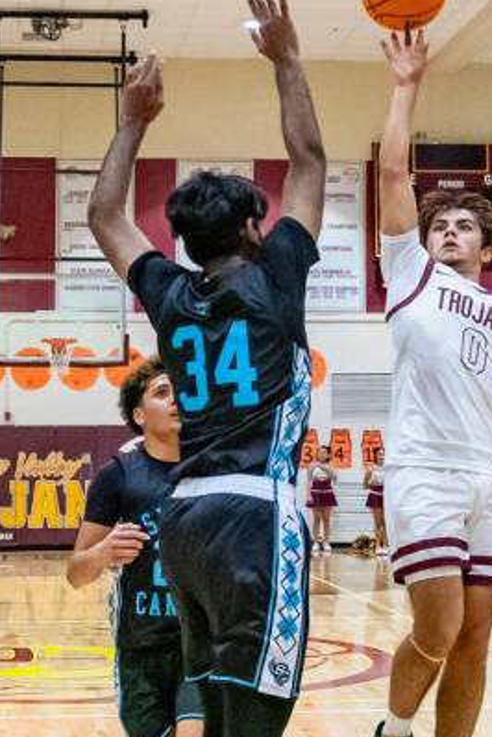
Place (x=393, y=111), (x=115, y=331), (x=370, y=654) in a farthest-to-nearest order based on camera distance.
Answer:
1. (x=115, y=331)
2. (x=370, y=654)
3. (x=393, y=111)

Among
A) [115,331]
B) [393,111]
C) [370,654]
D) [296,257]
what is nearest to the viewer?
[296,257]

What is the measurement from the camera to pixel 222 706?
3394mm

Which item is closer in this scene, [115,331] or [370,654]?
[370,654]

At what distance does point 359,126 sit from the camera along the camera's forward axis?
24197 millimetres

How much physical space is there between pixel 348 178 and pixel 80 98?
4.31 meters

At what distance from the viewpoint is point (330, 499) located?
2283cm

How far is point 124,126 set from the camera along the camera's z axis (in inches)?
156

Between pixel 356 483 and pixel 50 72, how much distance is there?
305 inches

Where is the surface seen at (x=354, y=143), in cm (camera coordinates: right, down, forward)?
(168, -351, 2418)

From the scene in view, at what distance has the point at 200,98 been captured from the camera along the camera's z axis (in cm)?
2398

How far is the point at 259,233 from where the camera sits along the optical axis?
3635 mm

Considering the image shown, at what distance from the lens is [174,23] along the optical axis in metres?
22.1

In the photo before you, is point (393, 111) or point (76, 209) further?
point (76, 209)

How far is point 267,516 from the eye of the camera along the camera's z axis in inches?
132

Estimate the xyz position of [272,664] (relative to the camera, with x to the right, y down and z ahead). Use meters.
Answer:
(0.06, 0.63, 3.31)

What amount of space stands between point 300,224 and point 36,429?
772 inches

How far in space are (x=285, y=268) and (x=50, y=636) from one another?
9886 mm

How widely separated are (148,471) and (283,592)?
5.87 ft

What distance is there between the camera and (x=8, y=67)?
2321 centimetres

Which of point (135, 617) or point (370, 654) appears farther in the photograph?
point (370, 654)

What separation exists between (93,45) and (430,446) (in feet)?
61.8

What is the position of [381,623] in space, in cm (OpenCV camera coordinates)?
(121, 228, 1379)
